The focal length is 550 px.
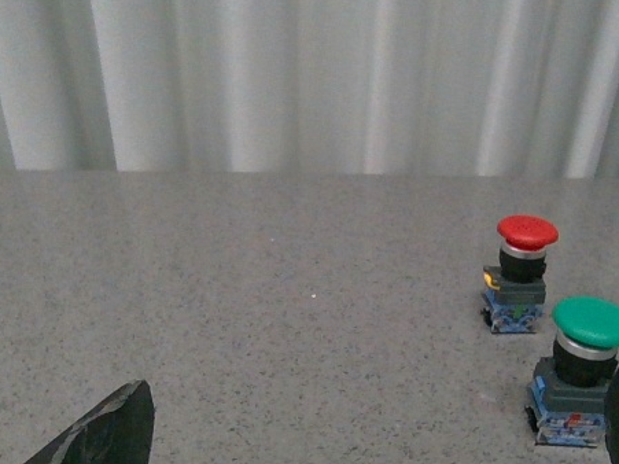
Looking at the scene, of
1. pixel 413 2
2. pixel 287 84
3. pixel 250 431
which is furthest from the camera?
pixel 287 84

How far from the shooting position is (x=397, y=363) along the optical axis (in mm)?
346

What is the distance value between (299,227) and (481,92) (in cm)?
28.5

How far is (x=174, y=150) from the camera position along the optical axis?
2.283 feet

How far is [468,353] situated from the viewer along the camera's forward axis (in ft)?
1.165

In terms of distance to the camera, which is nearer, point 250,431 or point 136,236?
point 250,431

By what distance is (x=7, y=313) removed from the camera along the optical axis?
15.61 inches

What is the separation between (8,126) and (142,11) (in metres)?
0.212

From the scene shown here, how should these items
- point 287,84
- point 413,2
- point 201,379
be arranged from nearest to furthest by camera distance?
point 201,379, point 413,2, point 287,84

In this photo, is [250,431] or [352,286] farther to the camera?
[352,286]

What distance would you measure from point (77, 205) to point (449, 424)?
0.452 m

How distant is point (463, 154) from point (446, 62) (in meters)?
0.110

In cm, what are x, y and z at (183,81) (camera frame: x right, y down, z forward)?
(-15.0, -17.7, 66.8)

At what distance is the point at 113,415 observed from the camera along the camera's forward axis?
0.269ft

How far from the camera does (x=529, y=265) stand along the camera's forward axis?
35.2 centimetres

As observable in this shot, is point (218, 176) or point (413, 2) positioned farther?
point (218, 176)

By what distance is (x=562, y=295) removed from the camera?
1.387 ft

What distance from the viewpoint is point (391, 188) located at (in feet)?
2.090

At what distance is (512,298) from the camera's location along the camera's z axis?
36.3cm

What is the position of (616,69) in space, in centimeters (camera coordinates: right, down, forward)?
(34.7, -18.3, 62.5)

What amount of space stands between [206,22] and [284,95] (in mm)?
116

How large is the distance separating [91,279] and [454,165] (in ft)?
1.468

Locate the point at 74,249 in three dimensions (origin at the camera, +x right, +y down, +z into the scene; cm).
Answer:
(-20.9, 1.6, 49.1)
